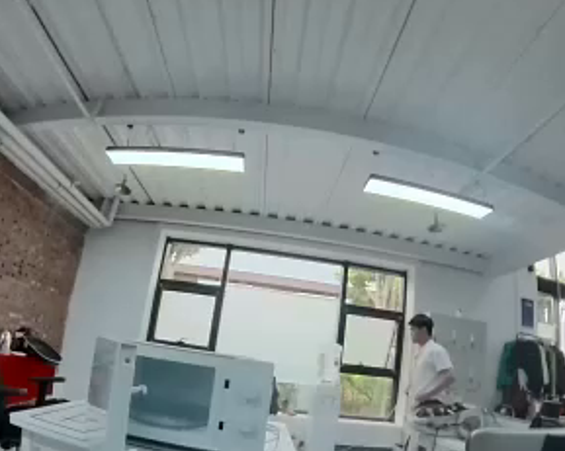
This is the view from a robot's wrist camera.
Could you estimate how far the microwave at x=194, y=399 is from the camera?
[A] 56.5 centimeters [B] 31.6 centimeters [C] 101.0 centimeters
[A]
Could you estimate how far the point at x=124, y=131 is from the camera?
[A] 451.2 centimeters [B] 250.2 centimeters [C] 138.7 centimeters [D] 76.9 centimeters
[B]
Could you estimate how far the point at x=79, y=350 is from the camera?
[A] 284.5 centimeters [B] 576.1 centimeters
[A]
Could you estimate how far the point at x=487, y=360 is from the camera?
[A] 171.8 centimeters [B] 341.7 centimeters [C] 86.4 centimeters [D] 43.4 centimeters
[B]
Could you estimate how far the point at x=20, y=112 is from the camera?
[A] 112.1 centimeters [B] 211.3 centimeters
[B]
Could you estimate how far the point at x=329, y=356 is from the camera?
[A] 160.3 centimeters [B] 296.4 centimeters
[B]
